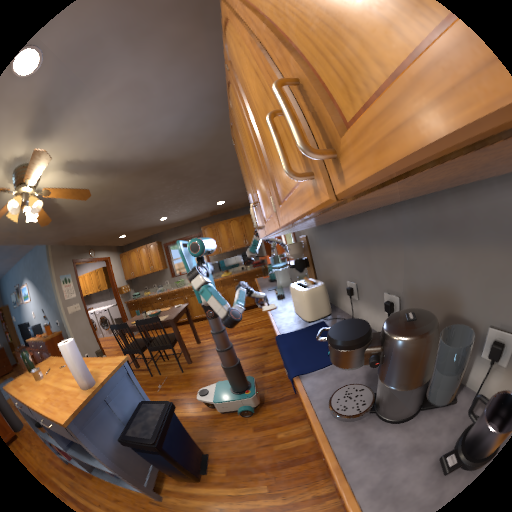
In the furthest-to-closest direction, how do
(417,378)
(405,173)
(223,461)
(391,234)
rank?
1. (223,461)
2. (391,234)
3. (417,378)
4. (405,173)

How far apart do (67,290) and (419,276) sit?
4.31m

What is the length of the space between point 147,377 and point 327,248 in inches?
111.54

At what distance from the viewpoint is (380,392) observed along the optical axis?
0.925 feet

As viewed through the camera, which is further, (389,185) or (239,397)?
(239,397)

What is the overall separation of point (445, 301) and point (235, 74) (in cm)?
89.9

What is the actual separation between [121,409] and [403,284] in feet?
5.13

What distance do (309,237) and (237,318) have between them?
27.81 inches

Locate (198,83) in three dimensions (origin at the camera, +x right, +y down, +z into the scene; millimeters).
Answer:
(-336, -1009, 738)

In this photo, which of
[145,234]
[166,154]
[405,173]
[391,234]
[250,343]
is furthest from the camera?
[145,234]

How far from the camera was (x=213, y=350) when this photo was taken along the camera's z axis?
103.79 inches

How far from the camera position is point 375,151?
0.10 m

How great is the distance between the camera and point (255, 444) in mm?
894

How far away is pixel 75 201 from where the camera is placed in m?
1.34

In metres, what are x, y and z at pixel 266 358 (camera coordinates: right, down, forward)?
(0.132, 1.288, 2.129)

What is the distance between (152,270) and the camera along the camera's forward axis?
425.2 centimetres

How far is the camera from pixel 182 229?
4.57 m

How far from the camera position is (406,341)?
229 mm

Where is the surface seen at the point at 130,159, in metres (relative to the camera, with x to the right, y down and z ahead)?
(-1.087, -0.836, 1.231)

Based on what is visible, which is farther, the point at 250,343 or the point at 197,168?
the point at 250,343

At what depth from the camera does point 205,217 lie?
456.4cm

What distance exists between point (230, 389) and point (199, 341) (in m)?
1.77

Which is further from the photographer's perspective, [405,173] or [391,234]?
[391,234]
